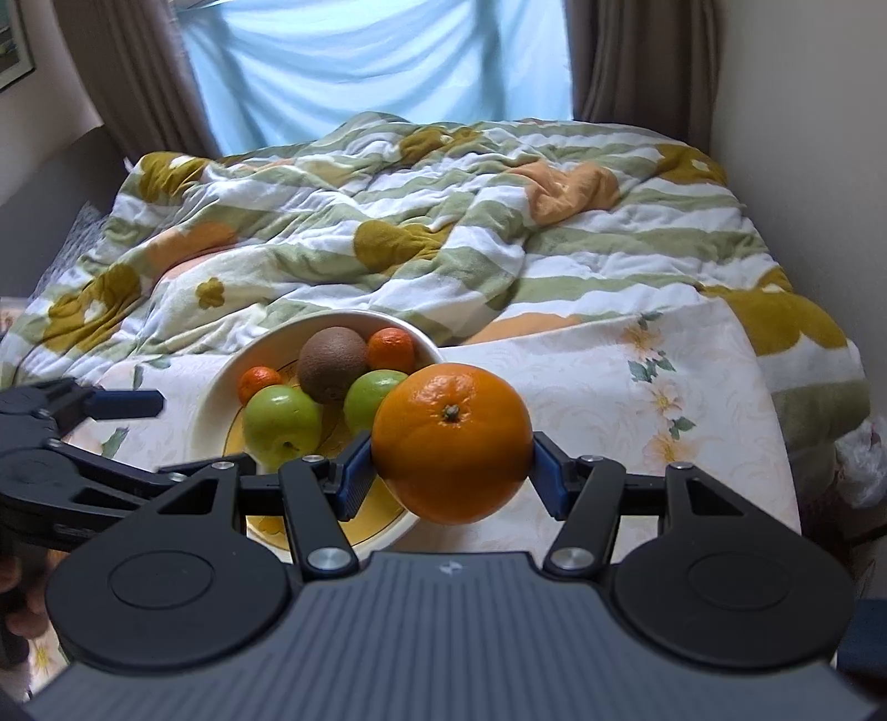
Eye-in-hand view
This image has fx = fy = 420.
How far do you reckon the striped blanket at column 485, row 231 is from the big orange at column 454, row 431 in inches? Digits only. 21.7
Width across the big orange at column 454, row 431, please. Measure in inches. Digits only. 1.9
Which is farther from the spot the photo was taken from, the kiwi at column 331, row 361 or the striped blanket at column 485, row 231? striped blanket
